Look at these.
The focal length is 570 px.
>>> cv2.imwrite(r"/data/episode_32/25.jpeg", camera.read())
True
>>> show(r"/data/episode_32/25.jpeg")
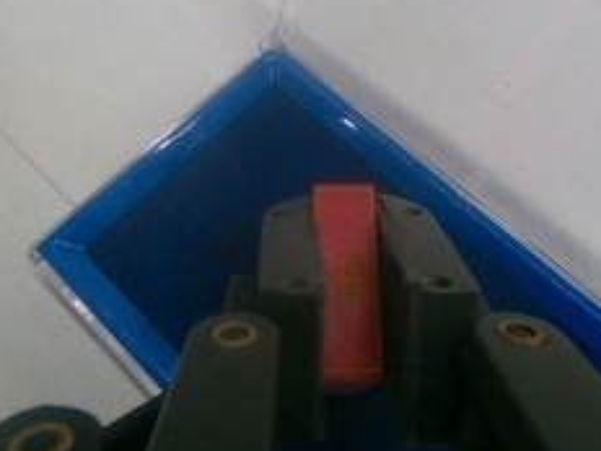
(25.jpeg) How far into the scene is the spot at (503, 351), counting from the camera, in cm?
6.7 centimeters or so.
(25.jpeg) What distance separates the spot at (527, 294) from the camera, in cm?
Looks like 13.5 centimeters.
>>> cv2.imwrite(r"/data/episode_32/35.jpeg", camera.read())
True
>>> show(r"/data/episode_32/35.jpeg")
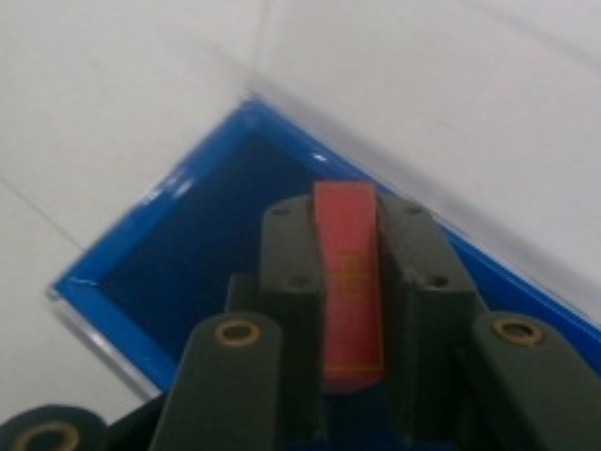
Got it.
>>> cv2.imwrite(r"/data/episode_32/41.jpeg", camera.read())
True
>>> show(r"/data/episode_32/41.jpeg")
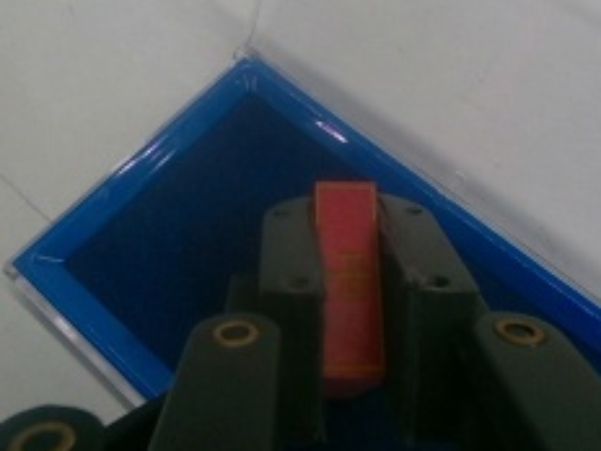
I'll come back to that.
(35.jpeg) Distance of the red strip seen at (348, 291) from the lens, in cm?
Roughly 9.5 centimeters.
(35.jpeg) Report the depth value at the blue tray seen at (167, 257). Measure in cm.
Its depth is about 15.8 centimeters.
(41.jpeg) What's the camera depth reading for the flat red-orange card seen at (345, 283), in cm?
It's about 9.4 centimeters away.
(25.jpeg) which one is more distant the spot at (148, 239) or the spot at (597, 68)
That's the spot at (597, 68).
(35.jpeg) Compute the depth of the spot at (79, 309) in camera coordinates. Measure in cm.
Roughly 15.1 centimeters from the viewpoint.
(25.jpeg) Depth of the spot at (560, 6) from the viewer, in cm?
Close to 18.2 centimeters.
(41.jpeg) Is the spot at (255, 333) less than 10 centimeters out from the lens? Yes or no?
Yes
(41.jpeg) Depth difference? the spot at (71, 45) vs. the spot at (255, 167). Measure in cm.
About 3.1 centimeters.
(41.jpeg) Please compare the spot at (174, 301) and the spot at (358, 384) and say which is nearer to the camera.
the spot at (358, 384)
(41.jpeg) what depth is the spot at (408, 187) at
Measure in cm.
It's roughly 14.1 centimeters from the lens.
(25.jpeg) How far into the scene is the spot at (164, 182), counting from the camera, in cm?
Roughly 14.2 centimeters.
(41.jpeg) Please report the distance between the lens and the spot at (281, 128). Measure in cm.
14.9 centimeters.
